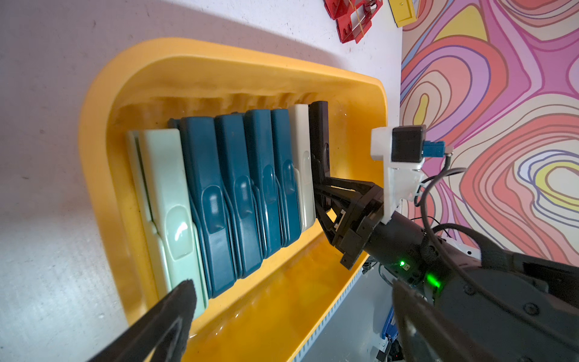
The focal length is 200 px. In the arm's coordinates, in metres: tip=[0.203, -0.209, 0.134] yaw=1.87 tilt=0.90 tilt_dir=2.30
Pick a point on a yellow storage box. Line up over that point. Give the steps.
Yellow storage box: at (220, 84)
Where the gripper would land: (203, 238)
Error right in the picture ≈ 0.020 m
Error up in the picture ≈ 0.108 m
Picture right, in the arm's axes = (cos(yaw), sin(yaw)) = (cos(1.87), sin(1.87)) = (-0.295, 0.956)
Picture up, in the arm's axes = (-sin(yaw), cos(yaw)) = (-0.956, -0.295)
Move = error right × picture right + error up × picture up = 0.020 × (-0.295, 0.956) + 0.108 × (-0.956, -0.295) = (-0.109, -0.013) m
Goal = tip + move = (0.203, -0.209) + (-0.109, -0.013) = (0.094, -0.222) m
Length of the move = √((-0.109)² + (-0.013)²) = 0.110 m
Lined up before moving (within 0.02 m)? 0.110 ≥ 0.02, so no
